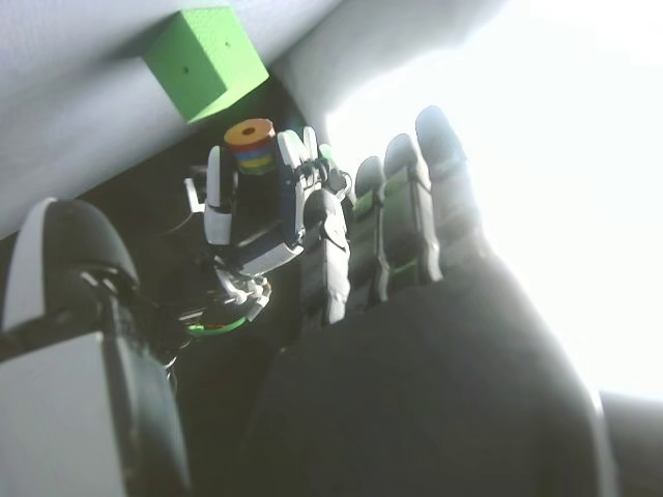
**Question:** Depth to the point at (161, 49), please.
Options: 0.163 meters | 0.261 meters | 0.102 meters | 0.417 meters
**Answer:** 0.261 meters

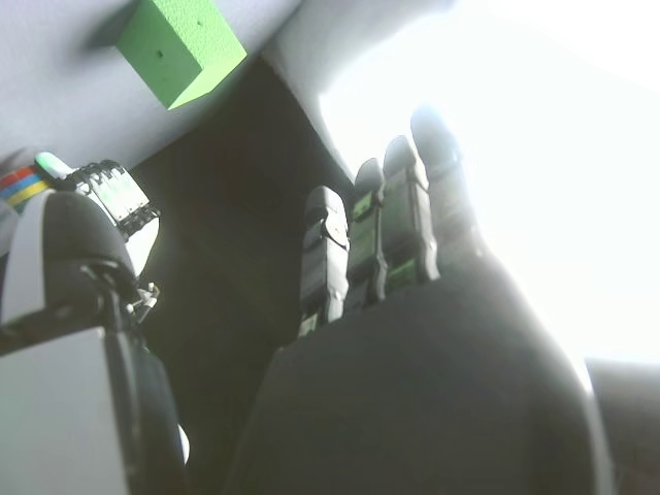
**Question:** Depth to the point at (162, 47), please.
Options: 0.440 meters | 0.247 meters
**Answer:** 0.247 meters

